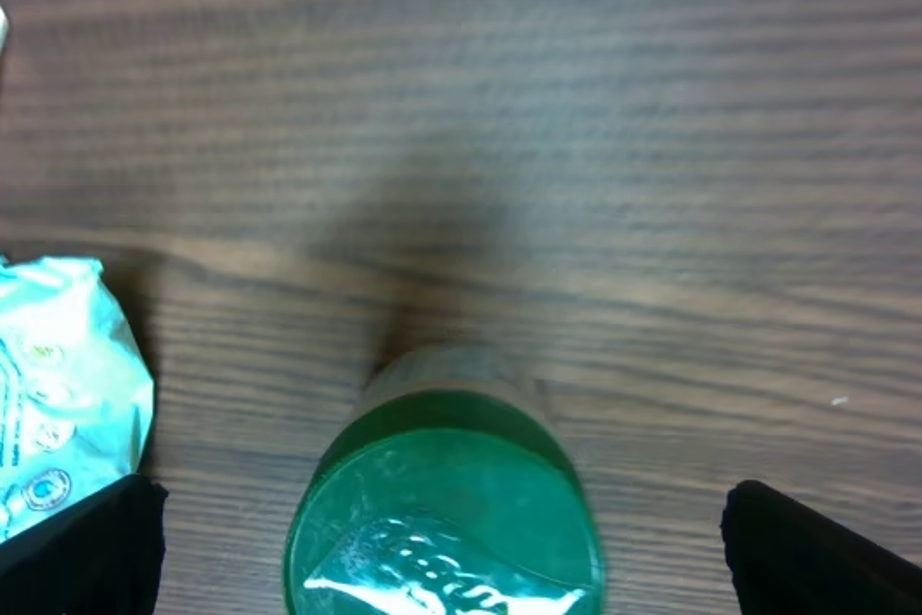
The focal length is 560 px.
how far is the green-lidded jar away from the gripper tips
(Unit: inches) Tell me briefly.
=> Roughly 0.2 inches.
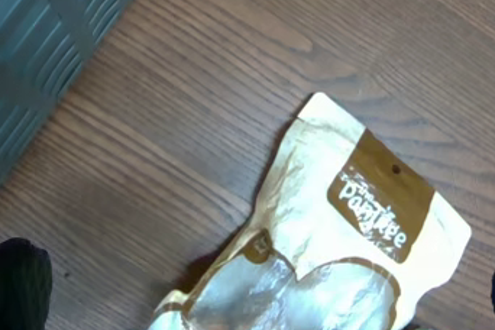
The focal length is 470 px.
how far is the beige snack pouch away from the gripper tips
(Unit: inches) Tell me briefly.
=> Roughly 8.4 inches.
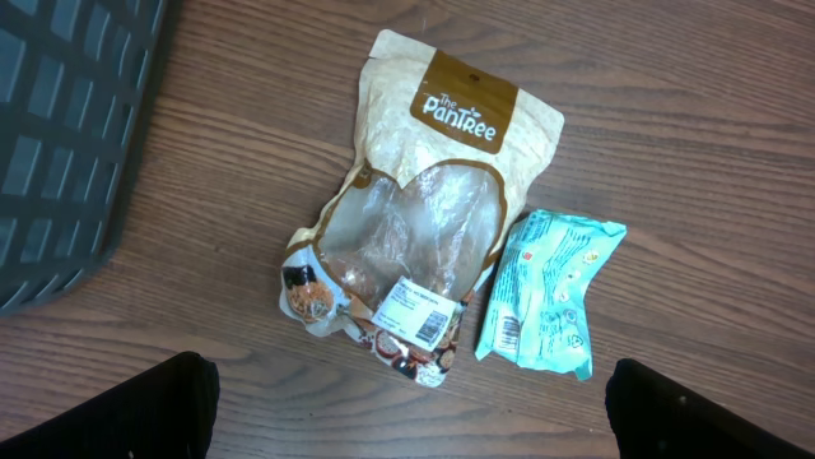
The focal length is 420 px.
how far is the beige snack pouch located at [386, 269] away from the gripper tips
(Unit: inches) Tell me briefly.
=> Roughly 7.1 inches.
